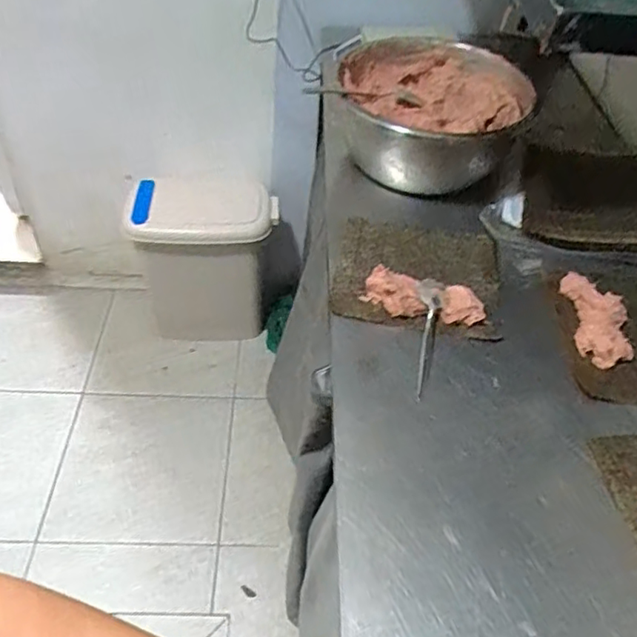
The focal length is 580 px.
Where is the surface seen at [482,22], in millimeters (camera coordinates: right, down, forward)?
(332, -598, 1182)

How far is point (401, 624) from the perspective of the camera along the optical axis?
0.461m

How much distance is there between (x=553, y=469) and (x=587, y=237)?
34.2cm

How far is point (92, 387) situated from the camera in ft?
5.224

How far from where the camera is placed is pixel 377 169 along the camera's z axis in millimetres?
814

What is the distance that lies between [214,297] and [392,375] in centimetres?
120.1

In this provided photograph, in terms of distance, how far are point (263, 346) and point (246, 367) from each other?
0.311ft

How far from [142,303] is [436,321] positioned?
1.381 metres

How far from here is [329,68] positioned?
1.112 metres

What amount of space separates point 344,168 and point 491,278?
0.297 metres

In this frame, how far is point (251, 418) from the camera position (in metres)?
1.535

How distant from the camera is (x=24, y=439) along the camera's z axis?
4.985 feet

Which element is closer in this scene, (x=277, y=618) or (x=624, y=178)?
(x=624, y=178)

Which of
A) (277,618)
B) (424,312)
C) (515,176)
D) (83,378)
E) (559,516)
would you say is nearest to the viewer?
(559,516)

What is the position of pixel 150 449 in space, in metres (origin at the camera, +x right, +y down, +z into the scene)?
(-0.426, 0.332, 1.484)

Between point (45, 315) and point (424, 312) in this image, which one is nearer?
point (424, 312)

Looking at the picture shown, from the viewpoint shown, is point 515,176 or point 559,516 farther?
point 515,176

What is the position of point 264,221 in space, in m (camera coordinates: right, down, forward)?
(-0.132, -0.234, 1.414)

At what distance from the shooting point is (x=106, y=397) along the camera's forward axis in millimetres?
1581

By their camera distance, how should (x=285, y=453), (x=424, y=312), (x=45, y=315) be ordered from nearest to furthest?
(x=424, y=312) → (x=285, y=453) → (x=45, y=315)

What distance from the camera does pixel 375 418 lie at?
1.921ft

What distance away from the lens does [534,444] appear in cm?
57.2

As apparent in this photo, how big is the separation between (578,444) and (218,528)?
99.1 cm
